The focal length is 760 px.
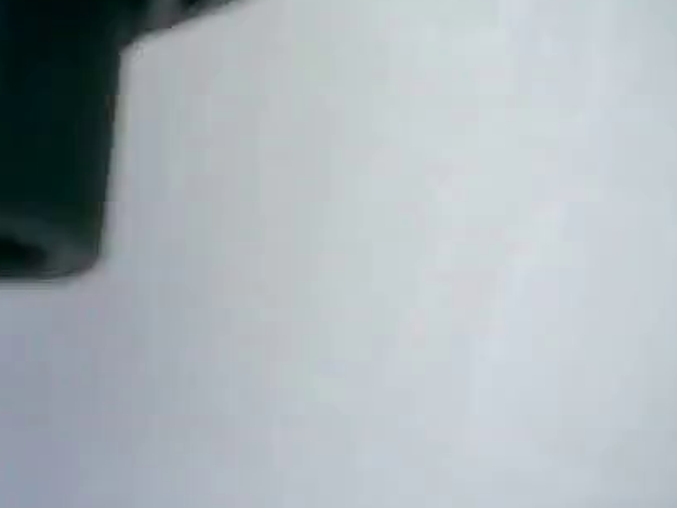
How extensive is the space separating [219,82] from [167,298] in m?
0.055

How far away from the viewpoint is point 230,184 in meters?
0.185

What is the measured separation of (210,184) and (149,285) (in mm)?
29

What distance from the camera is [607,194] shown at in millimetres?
217

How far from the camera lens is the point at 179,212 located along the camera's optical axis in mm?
184

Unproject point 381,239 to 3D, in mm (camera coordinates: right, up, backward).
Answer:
(11, 4, -201)

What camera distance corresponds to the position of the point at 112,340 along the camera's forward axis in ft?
0.620

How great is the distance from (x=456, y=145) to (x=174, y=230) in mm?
76

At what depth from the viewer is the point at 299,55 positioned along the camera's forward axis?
0.591ft

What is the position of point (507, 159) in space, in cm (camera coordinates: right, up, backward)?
(4.6, 2.6, -20.4)

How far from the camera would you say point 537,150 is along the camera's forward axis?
0.206 m

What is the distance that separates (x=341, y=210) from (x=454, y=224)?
1.27 inches

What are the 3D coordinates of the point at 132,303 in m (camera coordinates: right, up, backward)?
(-0.050, -0.012, -0.187)

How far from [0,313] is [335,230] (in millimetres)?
82

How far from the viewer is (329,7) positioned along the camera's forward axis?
17.8 cm

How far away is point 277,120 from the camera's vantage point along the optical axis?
0.602 ft

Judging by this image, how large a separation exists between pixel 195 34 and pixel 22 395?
0.314ft

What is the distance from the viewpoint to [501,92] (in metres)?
0.198
